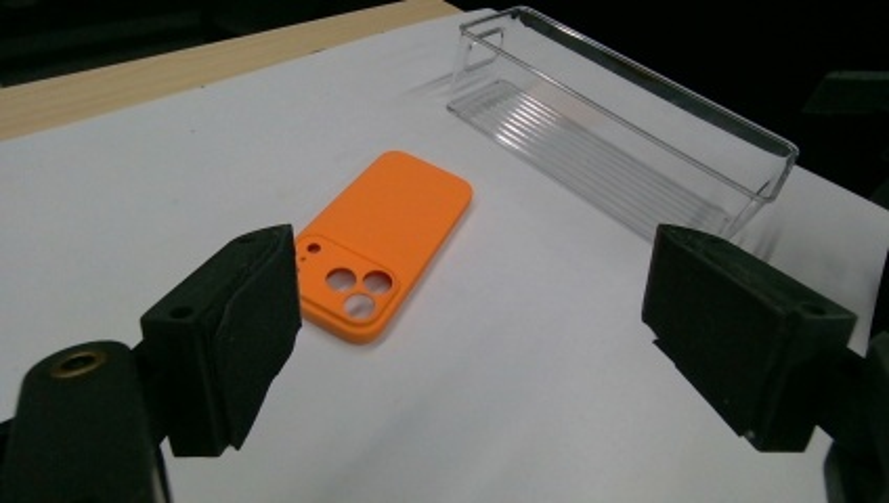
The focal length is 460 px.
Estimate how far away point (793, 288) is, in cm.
7.3
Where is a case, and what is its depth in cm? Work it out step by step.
Location: (382, 246)
Edge pixels: (325, 207), (422, 274)
Apparent size = √((422 − 325)² + (274 − 207)²) = 118 px
Physical size ≈ 7.7 cm
Depth = focal length × physical size / apparent size = 460 × 7.7 / 118 = 30.0 cm
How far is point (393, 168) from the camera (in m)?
0.330
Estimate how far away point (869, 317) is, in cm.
33.8
